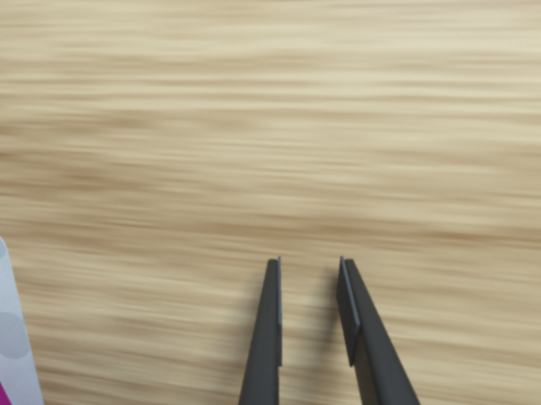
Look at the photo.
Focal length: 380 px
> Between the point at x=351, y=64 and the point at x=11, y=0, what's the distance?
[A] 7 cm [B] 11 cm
B
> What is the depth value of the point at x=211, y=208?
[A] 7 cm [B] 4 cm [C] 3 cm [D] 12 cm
D
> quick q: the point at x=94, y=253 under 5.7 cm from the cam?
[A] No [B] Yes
A
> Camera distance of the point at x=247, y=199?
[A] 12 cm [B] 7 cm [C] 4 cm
A
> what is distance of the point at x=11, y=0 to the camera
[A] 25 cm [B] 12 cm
B
